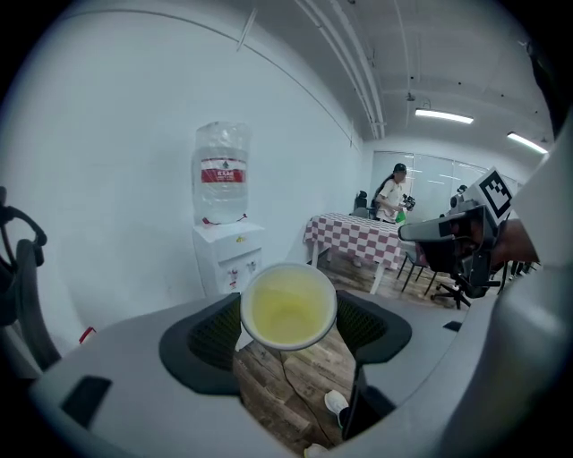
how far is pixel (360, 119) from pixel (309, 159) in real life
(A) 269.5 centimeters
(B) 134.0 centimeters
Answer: (A) 269.5 centimeters
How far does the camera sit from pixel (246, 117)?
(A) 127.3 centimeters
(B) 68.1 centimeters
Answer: (B) 68.1 centimeters
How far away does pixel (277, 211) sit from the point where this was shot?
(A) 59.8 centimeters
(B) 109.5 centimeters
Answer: (B) 109.5 centimeters
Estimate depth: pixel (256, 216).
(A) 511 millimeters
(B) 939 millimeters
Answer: (B) 939 millimeters
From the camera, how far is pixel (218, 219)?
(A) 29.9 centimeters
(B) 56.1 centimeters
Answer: (B) 56.1 centimeters
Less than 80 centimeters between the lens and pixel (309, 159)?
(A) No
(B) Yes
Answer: (A) No
